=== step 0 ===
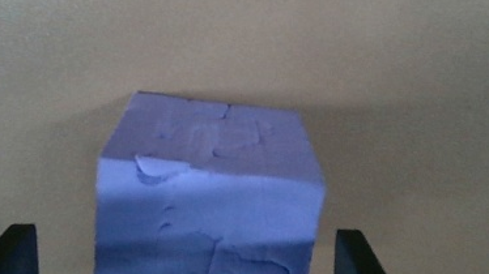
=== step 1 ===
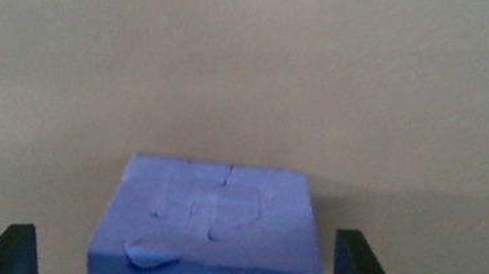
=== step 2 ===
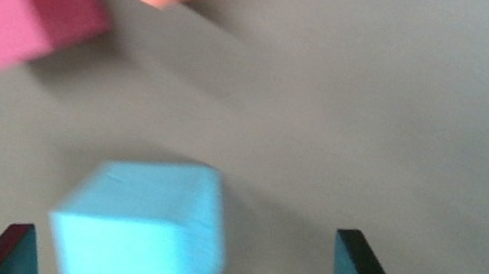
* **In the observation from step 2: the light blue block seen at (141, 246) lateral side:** Left.
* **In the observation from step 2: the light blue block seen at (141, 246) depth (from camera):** 22 cm.
